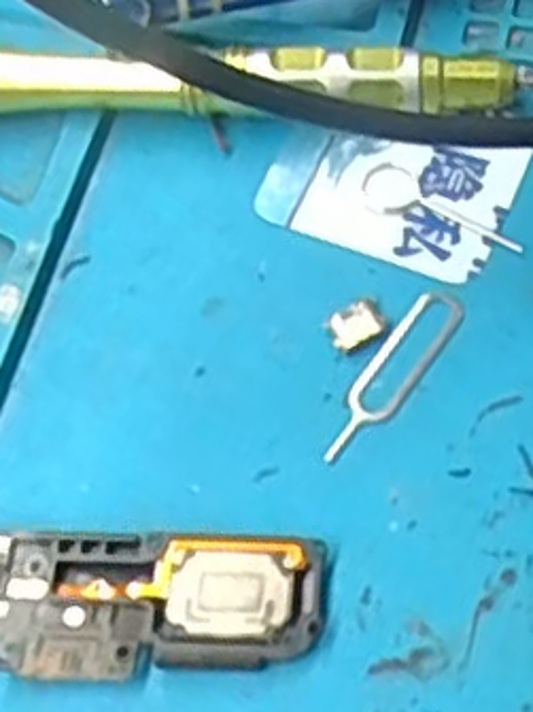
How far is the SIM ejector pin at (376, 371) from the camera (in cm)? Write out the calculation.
Opposite edges: (450, 296), (326, 463)
Real size ≈ 3.2 cm
Size in pixels = √((450 − 326)² + (463 − 296)²) = 208 px
Focal length ≈ 1260 px
Depth = focal length × real size ÷ size in pixels = 1260 × 3.2 ÷ 208 = 19.4 cm
